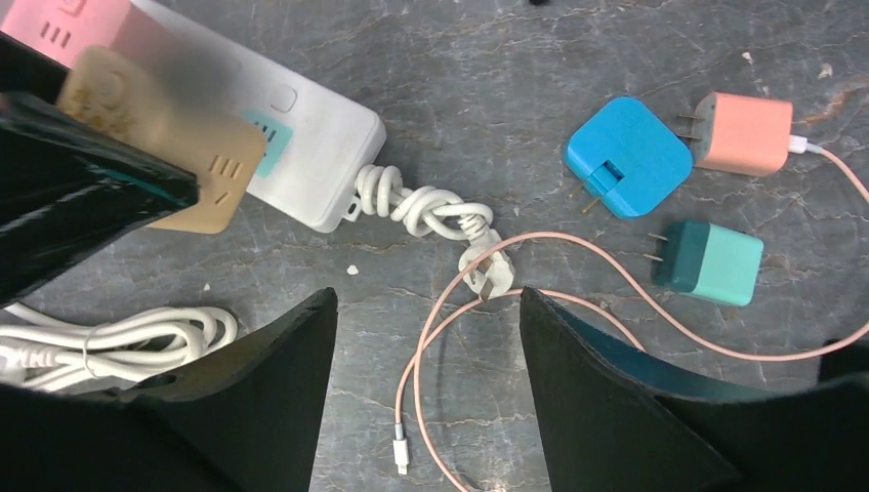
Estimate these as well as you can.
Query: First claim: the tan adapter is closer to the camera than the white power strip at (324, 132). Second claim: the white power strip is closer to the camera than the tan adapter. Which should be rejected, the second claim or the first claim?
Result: the second claim
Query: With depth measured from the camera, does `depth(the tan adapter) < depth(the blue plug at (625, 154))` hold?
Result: yes
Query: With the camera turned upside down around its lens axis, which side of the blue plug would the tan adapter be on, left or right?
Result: right
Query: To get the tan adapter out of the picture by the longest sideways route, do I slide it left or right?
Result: right
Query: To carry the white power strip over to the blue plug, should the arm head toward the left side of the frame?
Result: no
